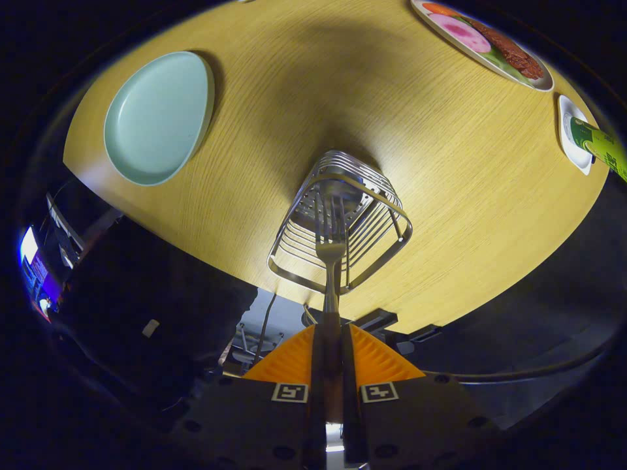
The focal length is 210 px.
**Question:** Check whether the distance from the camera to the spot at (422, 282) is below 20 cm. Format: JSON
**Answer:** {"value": false}

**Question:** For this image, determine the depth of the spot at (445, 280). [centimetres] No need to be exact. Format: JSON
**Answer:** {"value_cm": 28}

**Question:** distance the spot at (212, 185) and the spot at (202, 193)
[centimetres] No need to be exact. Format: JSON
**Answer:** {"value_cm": 2}

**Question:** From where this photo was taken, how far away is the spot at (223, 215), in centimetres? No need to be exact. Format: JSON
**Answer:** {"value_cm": 26}

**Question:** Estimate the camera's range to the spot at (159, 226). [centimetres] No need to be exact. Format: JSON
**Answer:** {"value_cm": 29}

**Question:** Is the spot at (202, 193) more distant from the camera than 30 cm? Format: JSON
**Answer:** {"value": false}

